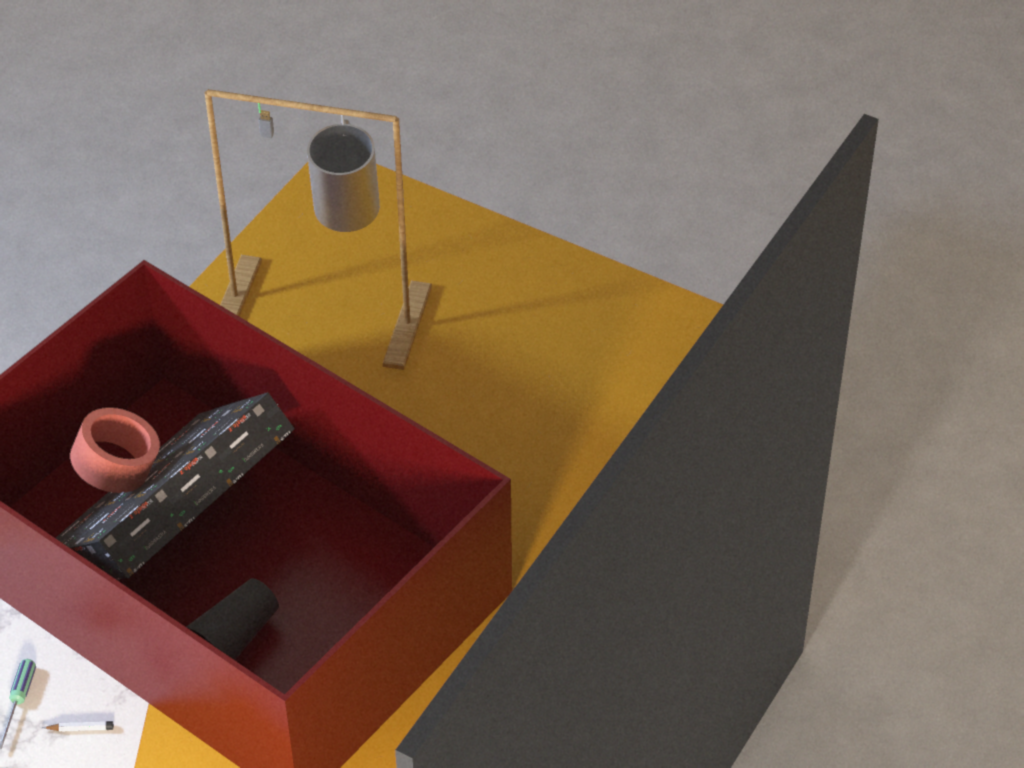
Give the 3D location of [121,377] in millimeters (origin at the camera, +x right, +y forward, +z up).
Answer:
(-514, 3137, 9)

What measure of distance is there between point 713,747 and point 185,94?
1.887m

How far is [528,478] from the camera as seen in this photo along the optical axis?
3101 millimetres

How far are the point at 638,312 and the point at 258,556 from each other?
0.655 metres

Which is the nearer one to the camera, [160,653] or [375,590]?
[160,653]

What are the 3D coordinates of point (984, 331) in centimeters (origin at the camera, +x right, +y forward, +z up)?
(84.1, 424.4, 9.3)

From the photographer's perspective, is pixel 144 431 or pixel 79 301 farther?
pixel 79 301

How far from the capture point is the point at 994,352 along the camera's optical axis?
421.0 cm

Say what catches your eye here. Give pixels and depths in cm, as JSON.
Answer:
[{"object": "screwdriver", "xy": [19, 689], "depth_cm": 286.0}]

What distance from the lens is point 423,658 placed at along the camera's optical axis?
9.354ft

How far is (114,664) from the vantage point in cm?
286.2

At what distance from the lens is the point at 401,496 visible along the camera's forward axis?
9.829 feet

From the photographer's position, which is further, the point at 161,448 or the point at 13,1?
the point at 13,1

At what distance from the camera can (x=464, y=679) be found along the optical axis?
238.7 cm

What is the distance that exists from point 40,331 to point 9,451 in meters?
1.279

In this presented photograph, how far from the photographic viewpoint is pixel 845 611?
383.1cm

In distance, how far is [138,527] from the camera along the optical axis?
284.0 centimetres

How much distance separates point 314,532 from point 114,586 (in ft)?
1.258
